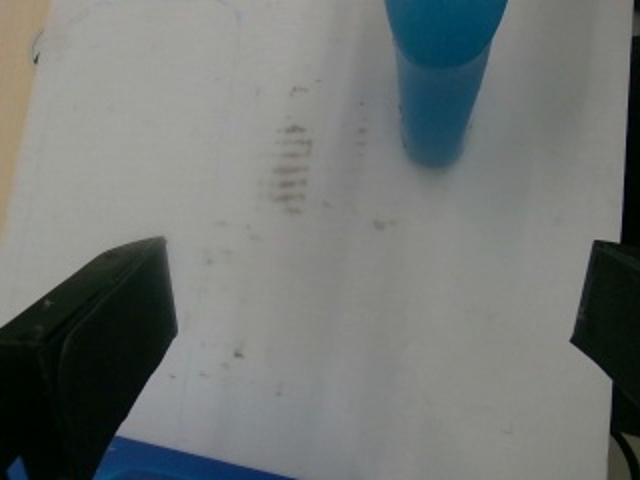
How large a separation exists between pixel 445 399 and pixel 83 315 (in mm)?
276

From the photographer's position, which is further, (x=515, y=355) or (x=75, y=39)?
(x=75, y=39)

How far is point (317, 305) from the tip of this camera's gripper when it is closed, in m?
0.215

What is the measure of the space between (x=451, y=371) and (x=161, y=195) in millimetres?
267

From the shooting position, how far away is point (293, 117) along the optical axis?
0.350 m

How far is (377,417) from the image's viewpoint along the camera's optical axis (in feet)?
0.994

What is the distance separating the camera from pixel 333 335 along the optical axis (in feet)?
1.043

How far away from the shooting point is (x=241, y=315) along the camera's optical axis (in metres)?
0.336

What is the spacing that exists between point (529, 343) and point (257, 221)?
0.216 m

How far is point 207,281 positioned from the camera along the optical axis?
0.347 metres

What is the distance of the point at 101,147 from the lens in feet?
1.271

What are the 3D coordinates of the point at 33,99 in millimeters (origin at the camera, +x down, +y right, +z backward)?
(-133, -271, -413)

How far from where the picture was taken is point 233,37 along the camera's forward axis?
0.373m

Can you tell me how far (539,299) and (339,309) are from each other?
13.8 centimetres

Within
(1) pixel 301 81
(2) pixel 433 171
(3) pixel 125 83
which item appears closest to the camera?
(2) pixel 433 171

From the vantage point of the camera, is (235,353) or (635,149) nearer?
(235,353)

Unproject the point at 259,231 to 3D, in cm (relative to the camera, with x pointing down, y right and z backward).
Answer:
(-0.7, -4.8, -34.2)

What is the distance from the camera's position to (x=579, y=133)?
299 millimetres

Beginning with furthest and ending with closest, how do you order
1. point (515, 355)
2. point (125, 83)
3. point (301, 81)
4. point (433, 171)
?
point (125, 83) → point (301, 81) → point (433, 171) → point (515, 355)

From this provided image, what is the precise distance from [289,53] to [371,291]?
20.6 cm

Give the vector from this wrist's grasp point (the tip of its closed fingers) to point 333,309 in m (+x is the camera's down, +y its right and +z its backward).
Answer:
(0.043, -0.003, -0.208)

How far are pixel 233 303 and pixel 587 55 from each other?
0.319 metres

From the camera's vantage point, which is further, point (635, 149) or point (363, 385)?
point (635, 149)

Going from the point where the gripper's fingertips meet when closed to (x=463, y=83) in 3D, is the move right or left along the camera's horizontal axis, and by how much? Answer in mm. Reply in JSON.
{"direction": "right", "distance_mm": 56}

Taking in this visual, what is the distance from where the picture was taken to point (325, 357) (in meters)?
0.317

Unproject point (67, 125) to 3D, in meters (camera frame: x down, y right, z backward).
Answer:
(-0.105, -0.231, -0.400)

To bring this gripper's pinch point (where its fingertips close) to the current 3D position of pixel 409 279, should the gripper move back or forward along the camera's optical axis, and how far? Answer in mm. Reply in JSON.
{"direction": "forward", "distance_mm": 198}
